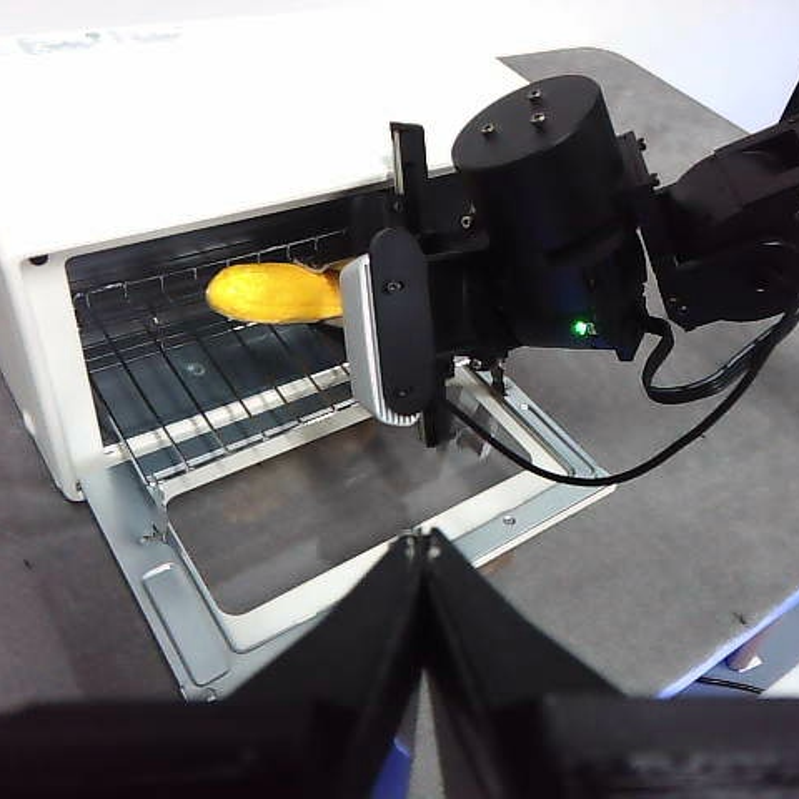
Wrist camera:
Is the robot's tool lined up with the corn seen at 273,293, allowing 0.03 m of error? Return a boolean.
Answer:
False
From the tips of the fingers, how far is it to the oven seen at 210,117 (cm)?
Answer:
Approximately 35.5 cm.
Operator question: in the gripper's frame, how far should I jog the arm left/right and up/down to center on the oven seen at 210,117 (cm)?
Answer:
It's 11.4 cm left and 7.1 cm up.
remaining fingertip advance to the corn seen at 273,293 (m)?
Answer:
0.262 m along the approach axis.
